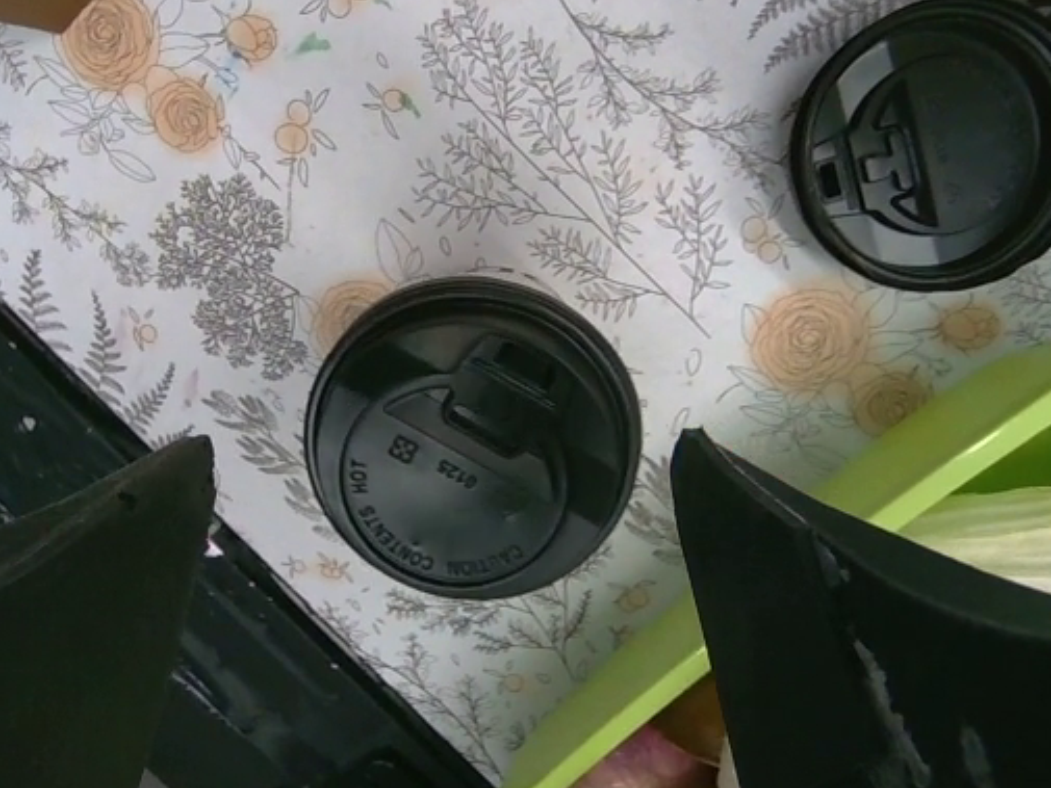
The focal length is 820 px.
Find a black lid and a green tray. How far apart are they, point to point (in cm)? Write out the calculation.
Black lid: at (945, 138), depth ≈ 26.7 cm
Green tray: at (1029, 423), depth ≈ 22.8 cm
Difference in the image plane ≈ 9.0 cm
Depth difference = 26.7 − 22.8 = 3.9 cm
Distance = √(difference in the image plane² + depth difference²) = √(9.0² + 3.9²) = 9.8 cm
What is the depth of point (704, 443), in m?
0.137
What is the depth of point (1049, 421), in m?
0.226
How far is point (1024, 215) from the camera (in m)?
0.265
